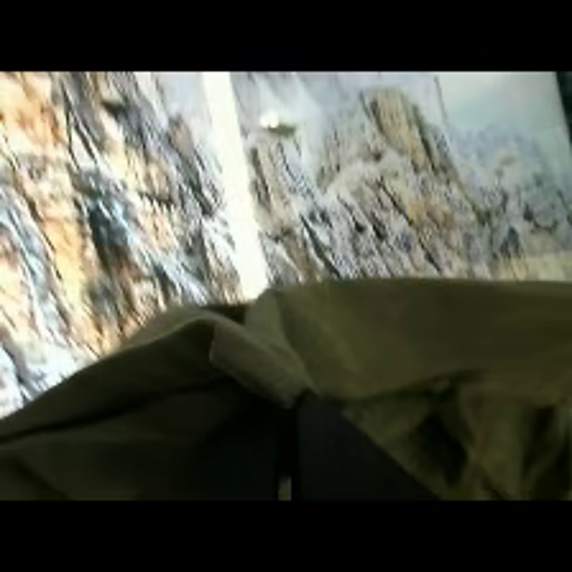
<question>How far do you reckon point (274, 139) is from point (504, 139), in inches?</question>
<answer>17.4 inches</answer>
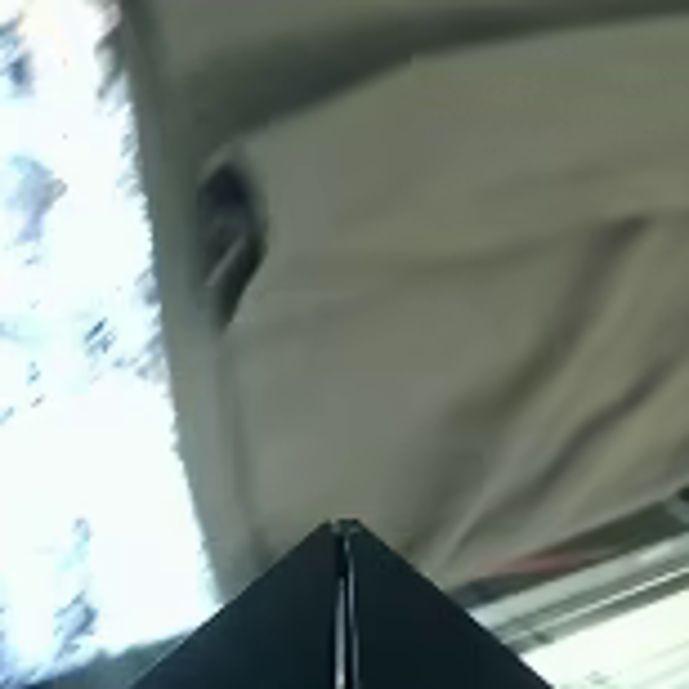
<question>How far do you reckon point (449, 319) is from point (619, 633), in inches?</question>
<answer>7.7 inches</answer>
